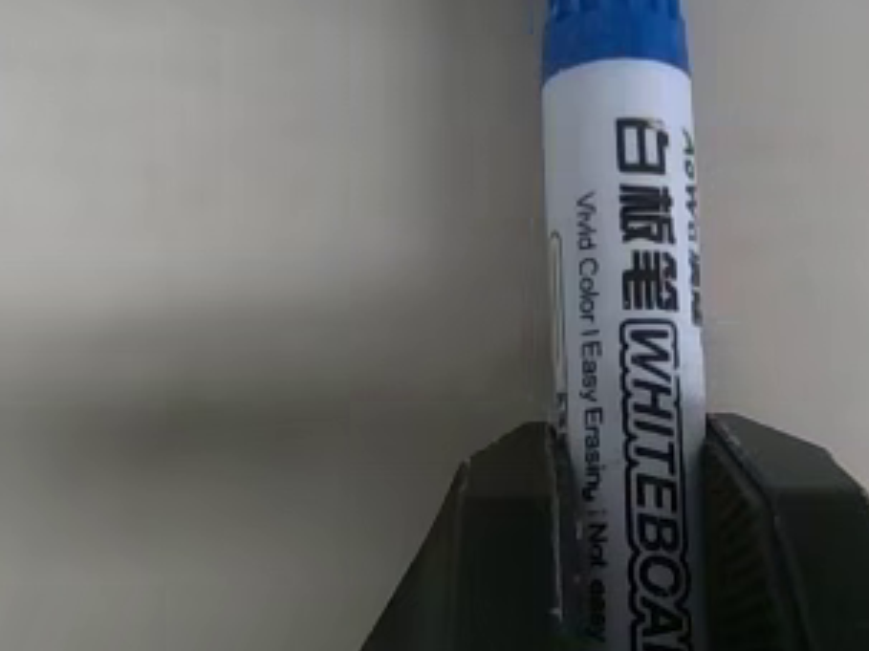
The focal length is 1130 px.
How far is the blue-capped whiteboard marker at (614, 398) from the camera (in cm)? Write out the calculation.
Real size ~ 1.2 cm
Opposite edges: (554, 402), (703, 393)
Apparent size = sqrt((703 - 554)**2 + (402 - 393)**2) = 149 px
Depth = focal length * real size / apparent size = 1130 * 1.2 / 149 = 9.1 cm
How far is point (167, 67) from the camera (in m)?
0.11
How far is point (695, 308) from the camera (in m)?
0.10
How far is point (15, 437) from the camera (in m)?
0.10
